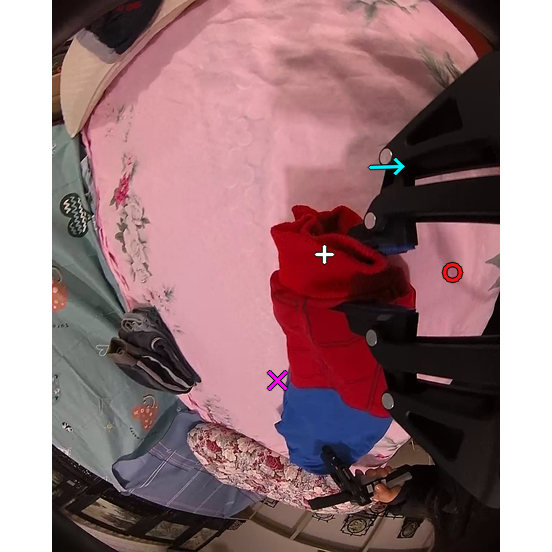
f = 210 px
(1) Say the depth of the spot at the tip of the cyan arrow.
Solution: 6.0 centimetres
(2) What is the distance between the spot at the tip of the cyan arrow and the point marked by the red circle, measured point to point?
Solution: 9.5 centimetres
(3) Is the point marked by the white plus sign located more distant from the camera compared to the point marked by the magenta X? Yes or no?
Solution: No
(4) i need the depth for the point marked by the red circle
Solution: 10.7 centimetres
